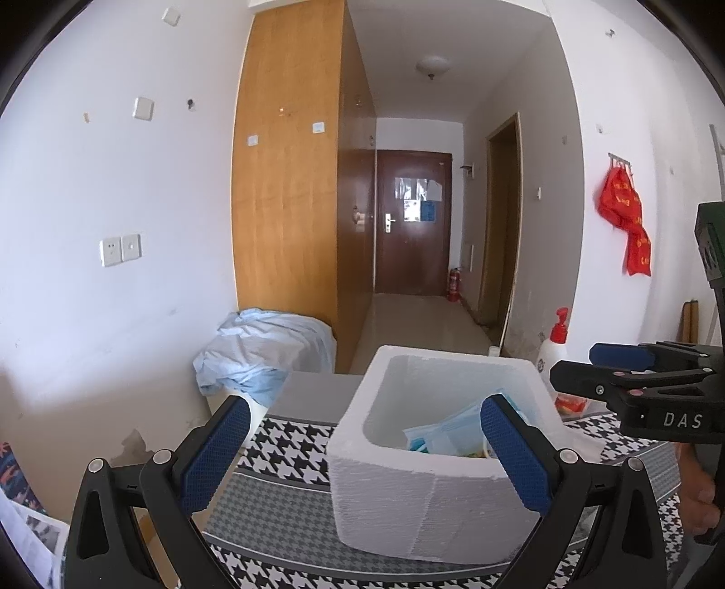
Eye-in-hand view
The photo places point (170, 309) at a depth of three feet.
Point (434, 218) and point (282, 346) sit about ten feet from each other.
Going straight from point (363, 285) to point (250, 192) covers five feet.
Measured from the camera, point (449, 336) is eight feet away.
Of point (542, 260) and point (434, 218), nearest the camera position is point (542, 260).
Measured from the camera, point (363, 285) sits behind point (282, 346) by five feet.
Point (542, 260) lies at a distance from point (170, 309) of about seven feet.
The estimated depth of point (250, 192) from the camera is four feet.
